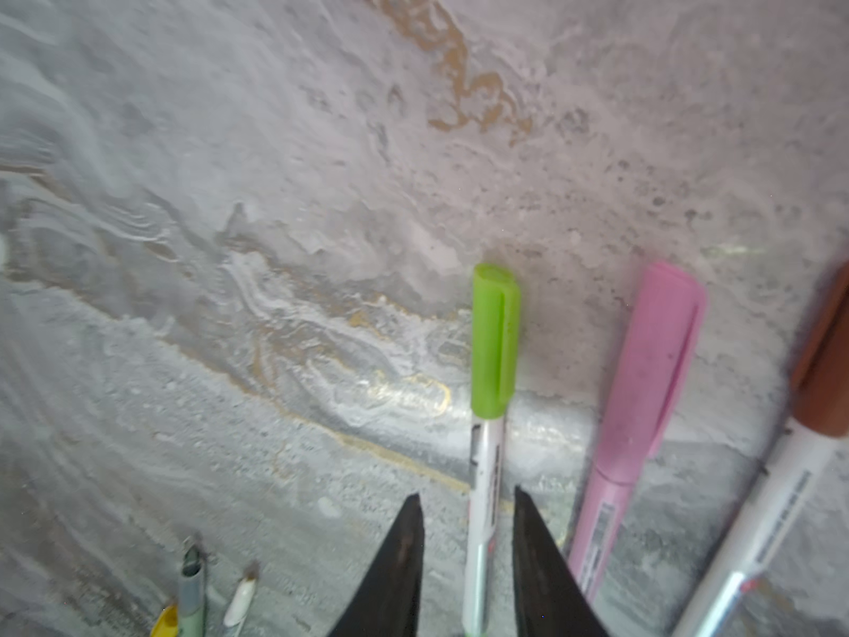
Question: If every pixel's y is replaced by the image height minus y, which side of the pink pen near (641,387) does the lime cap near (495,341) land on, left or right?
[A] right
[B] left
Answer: B

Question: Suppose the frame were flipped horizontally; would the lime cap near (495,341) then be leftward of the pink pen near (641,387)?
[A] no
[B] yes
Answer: A

